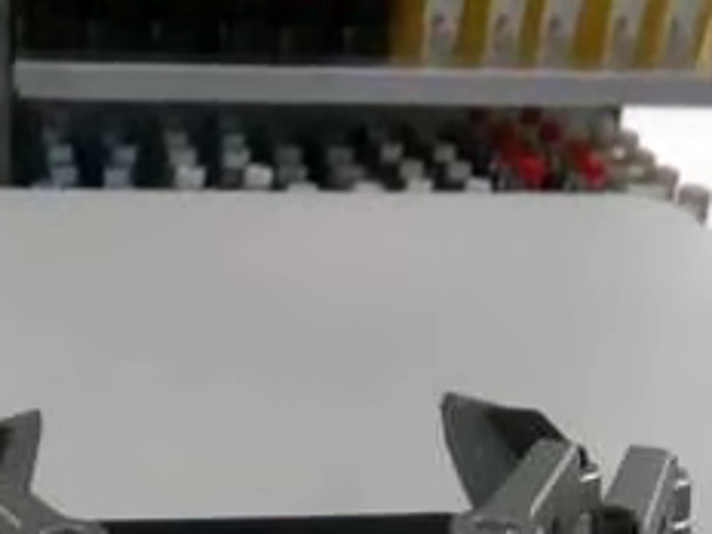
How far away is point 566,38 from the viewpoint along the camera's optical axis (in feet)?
3.997

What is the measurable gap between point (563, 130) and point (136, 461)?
45.60 inches

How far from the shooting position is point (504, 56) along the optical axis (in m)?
1.209

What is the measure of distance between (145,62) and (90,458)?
784 mm

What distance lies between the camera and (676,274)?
0.580 metres

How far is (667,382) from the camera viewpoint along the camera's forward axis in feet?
1.558

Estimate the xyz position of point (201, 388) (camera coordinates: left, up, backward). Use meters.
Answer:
(0.065, -0.049, -0.417)

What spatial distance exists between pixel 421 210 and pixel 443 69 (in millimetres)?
609

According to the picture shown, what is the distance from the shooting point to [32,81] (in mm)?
1051

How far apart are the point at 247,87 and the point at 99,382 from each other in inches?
29.48

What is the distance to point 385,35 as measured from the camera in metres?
1.181

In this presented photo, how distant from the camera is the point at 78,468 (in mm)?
362

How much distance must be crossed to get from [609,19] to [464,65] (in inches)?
6.85

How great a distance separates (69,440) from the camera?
0.375 m

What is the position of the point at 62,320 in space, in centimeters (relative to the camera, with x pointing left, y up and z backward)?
(13.3, -2.4, -44.9)

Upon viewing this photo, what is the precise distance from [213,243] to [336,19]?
2.206 feet

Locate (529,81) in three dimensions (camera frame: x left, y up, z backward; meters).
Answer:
(-0.195, 0.215, -1.198)

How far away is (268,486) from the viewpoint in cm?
37.0
